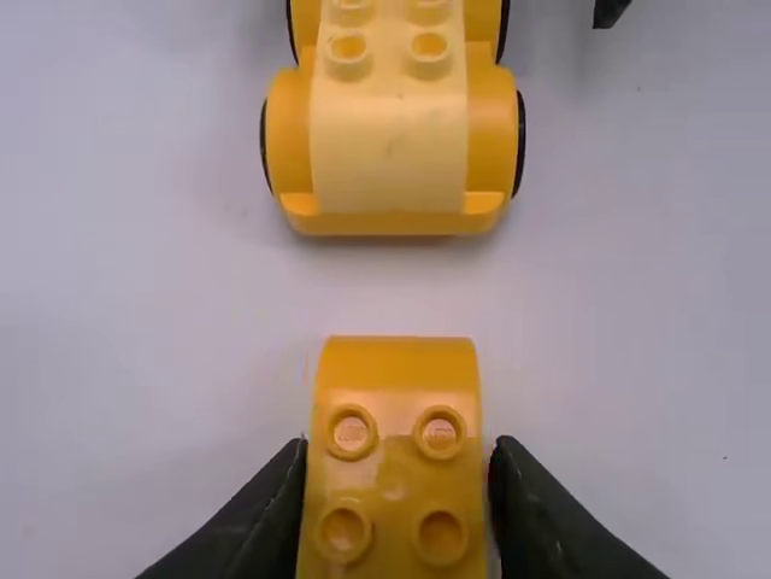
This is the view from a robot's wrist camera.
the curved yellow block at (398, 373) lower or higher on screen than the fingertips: higher
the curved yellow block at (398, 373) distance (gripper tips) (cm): 2.1
